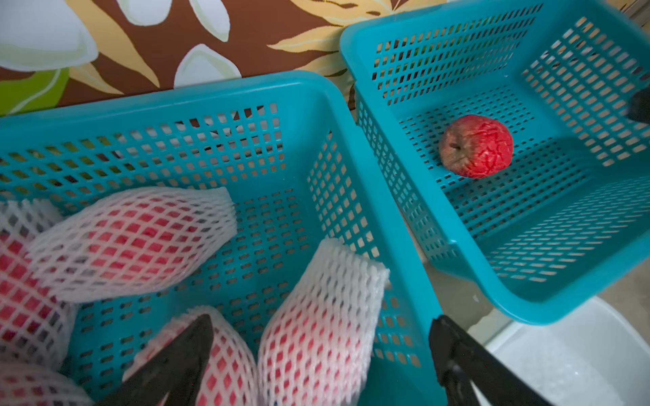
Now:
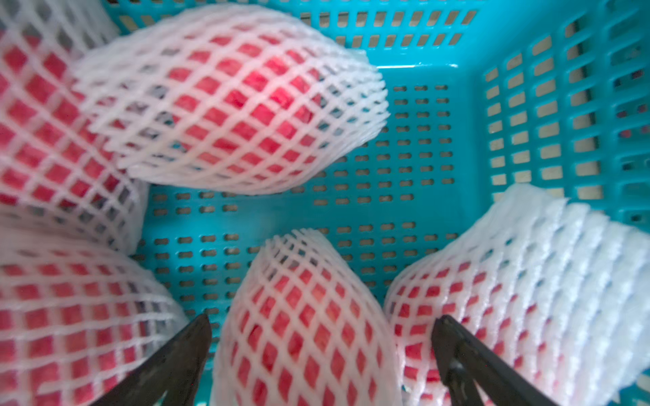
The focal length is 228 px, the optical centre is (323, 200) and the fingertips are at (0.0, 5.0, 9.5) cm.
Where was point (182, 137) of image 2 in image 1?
[90, 267]
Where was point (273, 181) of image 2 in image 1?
[155, 278]
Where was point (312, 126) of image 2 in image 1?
[173, 240]
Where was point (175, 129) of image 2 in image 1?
[85, 264]
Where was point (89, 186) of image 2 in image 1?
[27, 317]
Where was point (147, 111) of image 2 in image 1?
[68, 258]
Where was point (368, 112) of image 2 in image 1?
[218, 222]
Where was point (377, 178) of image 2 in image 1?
[255, 258]
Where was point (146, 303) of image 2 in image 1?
[63, 403]
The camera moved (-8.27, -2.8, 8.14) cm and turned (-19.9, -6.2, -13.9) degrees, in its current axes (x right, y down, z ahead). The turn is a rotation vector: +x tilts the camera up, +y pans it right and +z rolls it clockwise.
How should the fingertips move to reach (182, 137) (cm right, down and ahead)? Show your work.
Same point in image 1: (90, 267)
Lens distortion: small
With the camera's turn undone = (90, 267) rotated by (19.9, 6.2, 13.9) degrees = (136, 135)
Parallax in x = 136 - 182 = -46 px
Pixels from centre = 136 - 323 = -187 px
Depth = (focal length · move right - pixels from centre · move ahead) / parallax = (228 · (-8.27) - (-187) · 8.14) / (-46) = (-1885.56 - (-1522.18)) / (-46) = -363.38 / (-46) = 7.9 cm
Right of the camera = (x - centre x) · depth / focal length = (182 - 323) · 7.9 / 228 = -4.9 cm
Down from the camera = (y - centre y) · depth / focal length = (137 - 200) · 7.9 / 228 = -2.2 cm
Offset = (right, down, depth) - fingertips = (-4.9, -2.2, 7.9) - (0.0, 5.0, 9.5) = (-4.9, -7.2, -1.6) cm
Would closing now pinch that exact spot? no
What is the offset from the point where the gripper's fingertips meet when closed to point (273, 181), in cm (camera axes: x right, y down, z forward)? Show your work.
Same point in image 1: (155, 278)
Lens distortion: small
With the camera's turn undone = (155, 278) rotated by (19.9, 6.2, 13.9) degrees = (191, 159)
Parallax in x = 191 - 273 = -82 px
Pixels from centre = 191 - 323 = -132 px
Depth = (focal length · move right - pixels from centre · move ahead) / parallax = (228 · (-8.27) - (-132) · 8.14) / (-82) = (-1885.56 - (-1074.48)) / (-82) = -811.08 / (-82) = 9.9 cm
Right of the camera = (x - centre x) · depth / focal length = (273 - 323) · 9.9 / 228 = -2.2 cm
Down from the camera = (y - centre y) · depth / focal length = (181 - 200) · 9.9 / 228 = -0.8 cm
Offset = (right, down, depth) - fingertips = (-2.2, -0.8, 9.9) - (0.0, 5.0, 9.5) = (-2.2, -5.8, 0.4) cm
Would closing now pinch that exact spot? no
